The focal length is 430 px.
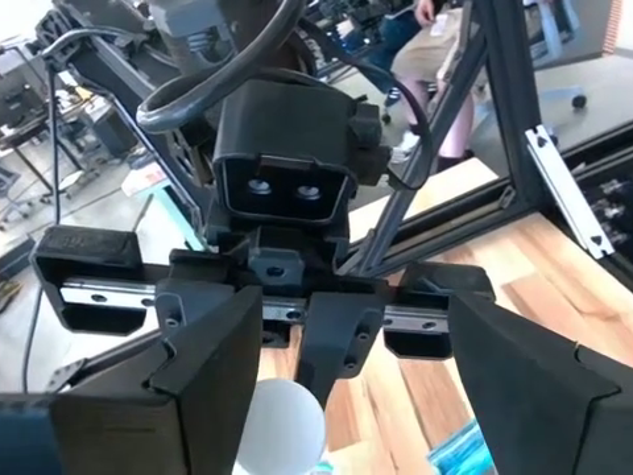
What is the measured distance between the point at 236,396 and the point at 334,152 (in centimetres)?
9.0

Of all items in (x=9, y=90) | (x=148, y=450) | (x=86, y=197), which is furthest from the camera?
(x=86, y=197)

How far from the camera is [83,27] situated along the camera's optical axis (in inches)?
13.74

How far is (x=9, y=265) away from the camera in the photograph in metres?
3.58

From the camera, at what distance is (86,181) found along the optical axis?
4802 mm

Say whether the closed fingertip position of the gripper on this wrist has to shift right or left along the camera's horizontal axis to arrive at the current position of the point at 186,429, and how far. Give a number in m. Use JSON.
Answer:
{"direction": "left", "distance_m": 0.029}

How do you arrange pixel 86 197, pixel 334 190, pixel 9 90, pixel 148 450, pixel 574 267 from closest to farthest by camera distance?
pixel 148 450 → pixel 334 190 → pixel 574 267 → pixel 9 90 → pixel 86 197

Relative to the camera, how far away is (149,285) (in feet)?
0.59

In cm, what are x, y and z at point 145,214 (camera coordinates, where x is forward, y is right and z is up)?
(357.9, -143.2, 19.3)

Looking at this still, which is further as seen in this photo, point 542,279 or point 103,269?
point 542,279

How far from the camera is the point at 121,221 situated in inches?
140.59

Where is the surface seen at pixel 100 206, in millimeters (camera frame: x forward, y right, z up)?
(4122, -2087, 300)

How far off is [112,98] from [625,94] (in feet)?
8.78

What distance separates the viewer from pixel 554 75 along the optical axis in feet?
9.10

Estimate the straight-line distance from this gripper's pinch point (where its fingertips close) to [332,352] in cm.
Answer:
5.9

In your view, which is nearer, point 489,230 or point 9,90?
point 489,230

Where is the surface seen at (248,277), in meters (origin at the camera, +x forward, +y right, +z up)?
(0.175, -0.028, -0.016)

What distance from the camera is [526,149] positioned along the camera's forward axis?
479mm

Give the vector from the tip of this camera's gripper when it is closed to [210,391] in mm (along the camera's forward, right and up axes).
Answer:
(-41, -28, -5)

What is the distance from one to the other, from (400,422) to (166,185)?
4.268ft

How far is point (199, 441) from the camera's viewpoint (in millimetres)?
65

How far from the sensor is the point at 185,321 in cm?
15.7

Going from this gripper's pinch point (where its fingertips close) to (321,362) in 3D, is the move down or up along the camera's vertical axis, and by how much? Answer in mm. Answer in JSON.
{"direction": "down", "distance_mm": 28}

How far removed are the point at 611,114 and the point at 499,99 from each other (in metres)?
2.23

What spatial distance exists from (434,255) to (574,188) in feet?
0.57

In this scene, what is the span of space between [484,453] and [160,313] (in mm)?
285

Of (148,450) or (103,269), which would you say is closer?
(148,450)
